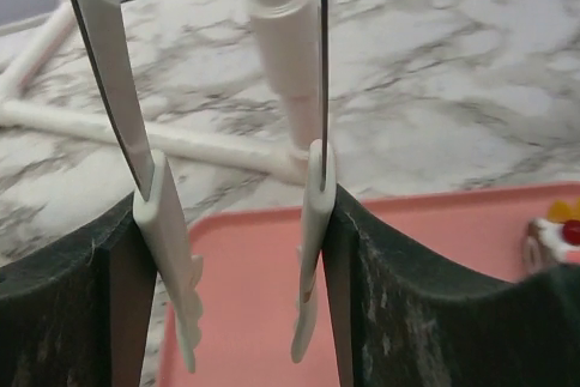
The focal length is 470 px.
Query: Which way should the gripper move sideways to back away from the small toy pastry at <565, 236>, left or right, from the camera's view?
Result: left
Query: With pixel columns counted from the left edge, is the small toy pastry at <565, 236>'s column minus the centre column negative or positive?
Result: positive
